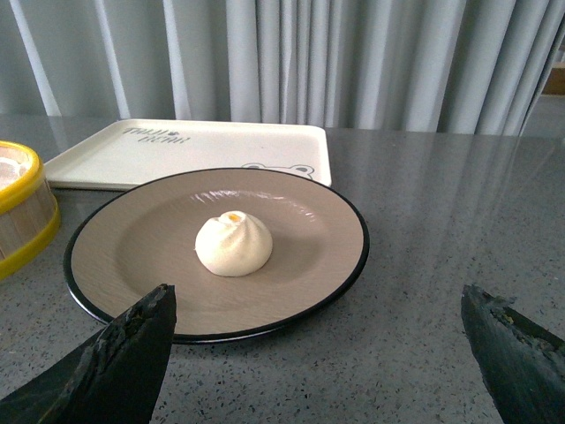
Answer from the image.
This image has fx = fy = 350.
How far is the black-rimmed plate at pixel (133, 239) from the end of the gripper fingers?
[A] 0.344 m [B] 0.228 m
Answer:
[B]
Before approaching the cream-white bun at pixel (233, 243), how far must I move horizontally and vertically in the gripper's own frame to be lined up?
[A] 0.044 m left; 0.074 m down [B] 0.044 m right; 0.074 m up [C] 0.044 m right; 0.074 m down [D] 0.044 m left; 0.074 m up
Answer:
[A]
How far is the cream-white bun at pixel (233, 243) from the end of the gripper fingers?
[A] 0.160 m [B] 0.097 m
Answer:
[A]
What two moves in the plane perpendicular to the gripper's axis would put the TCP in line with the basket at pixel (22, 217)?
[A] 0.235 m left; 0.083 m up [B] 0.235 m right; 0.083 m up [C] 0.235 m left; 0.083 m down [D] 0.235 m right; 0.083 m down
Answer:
[C]
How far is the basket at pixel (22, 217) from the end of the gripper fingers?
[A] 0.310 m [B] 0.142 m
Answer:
[A]
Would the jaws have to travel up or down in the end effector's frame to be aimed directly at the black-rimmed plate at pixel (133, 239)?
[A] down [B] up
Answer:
[A]
